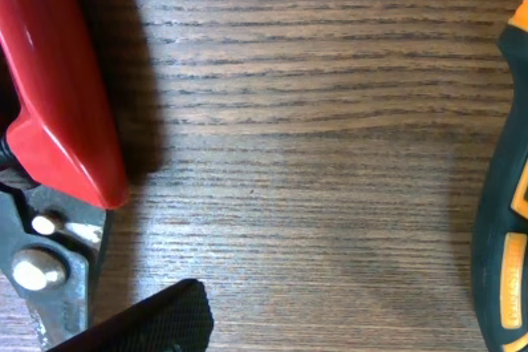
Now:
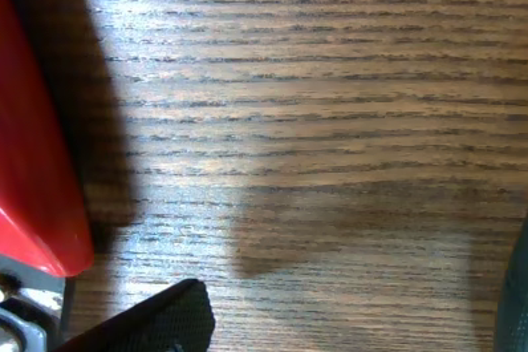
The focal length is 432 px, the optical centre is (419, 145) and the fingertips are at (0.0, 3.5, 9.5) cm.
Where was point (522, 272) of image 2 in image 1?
[490, 195]
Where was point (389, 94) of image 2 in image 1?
[380, 52]
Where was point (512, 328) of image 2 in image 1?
[483, 243]
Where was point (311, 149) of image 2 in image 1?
[315, 99]
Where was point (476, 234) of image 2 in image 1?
[454, 173]
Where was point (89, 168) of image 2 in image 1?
[125, 119]
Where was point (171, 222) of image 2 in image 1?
[194, 167]
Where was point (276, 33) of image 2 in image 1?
[287, 1]
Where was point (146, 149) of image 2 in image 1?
[175, 102]
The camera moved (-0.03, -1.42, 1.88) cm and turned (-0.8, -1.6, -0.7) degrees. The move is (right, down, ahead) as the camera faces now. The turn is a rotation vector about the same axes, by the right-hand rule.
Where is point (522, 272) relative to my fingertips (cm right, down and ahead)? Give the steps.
Same point in image 1: (490, 195)
Lens distortion: small
With the camera's turn undone = (490, 195) rotated by (0.8, 1.6, 0.7) degrees = (502, 190)
Parallax in y = 190 - 272 = -82 px
Pixels from centre = 190 - 145 = 45 px
Depth = (focal length * move down - pixels from centre * move ahead) / parallax = (432 * (-1.42) - 45 * 1.88) / (-82) = (-613.44 - 84.6) / (-82) = -698.04 / (-82) = 8.5 cm
Right of the camera = (x - centre x) * depth / focal length = (522 - 419) * 8.5 / 432 = 2.0 cm
Down from the camera = (y - centre y) * depth / focal length = (272 - 145) * 8.5 / 432 = 2.5 cm
From the fingertips = (right, down, depth) - fingertips = (2.0, 2.5, 8.5) - (0.0, 3.5, 9.5) = (2.0, -1.0, -1.0) cm
Would the fingertips close on that exact spot? maybe
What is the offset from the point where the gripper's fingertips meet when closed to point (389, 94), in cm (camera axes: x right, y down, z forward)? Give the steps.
Same point in image 1: (380, 52)
Lens distortion: small
With the camera's turn undone = (380, 52) rotated by (0.8, 1.6, 0.7) degrees = (393, 45)
Parallax in y = 45 - 94 = -49 px
Pixels from centre = 45 - 145 = -100 px
Depth = (focal length * move down - pixels from centre * move ahead) / parallax = (432 * (-1.42) - (-100) * 1.88) / (-49) = (-613.44 - (-188)) / (-49) = -425.44 / (-49) = 8.7 cm
Right of the camera = (x - centre x) * depth / focal length = (389 - 419) * 8.7 / 432 = -0.6 cm
Down from the camera = (y - centre y) * depth / focal length = (94 - 145) * 8.7 / 432 = -1.0 cm
From the fingertips = (right, down, depth) - fingertips = (-0.6, -1.0, 8.7) - (0.0, 3.5, 9.5) = (-0.6, -4.5, -0.8) cm
Would the fingertips close on that exact spot? no
